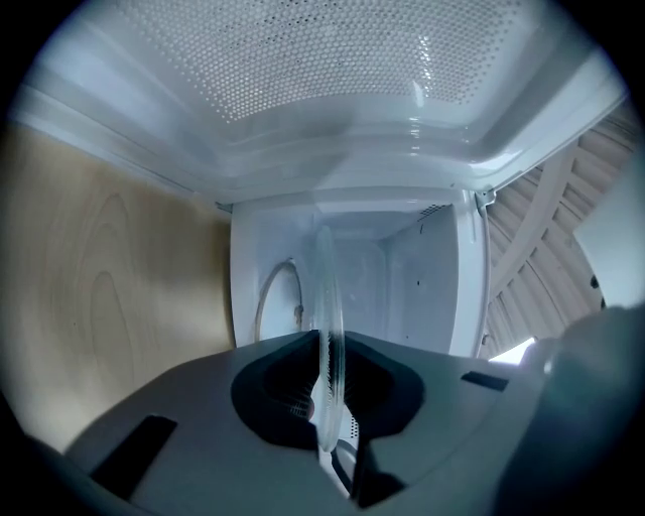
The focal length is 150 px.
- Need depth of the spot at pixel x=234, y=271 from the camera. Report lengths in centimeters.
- About 14.1 centimeters.
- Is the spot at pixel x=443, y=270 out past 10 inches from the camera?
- No.
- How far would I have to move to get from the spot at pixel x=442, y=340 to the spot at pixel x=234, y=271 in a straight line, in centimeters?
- About 21.9 centimeters, straight-line.
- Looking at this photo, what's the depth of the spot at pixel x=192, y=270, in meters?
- 0.113 meters, roughly.
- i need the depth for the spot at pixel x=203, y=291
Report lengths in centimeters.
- Around 12.2 centimeters.
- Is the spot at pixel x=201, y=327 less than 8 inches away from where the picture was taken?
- Yes.
